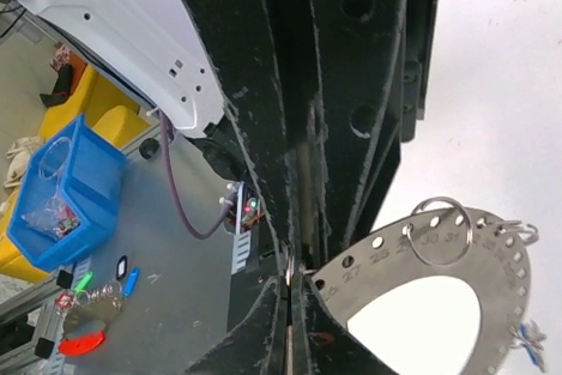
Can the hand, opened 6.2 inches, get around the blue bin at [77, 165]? No.
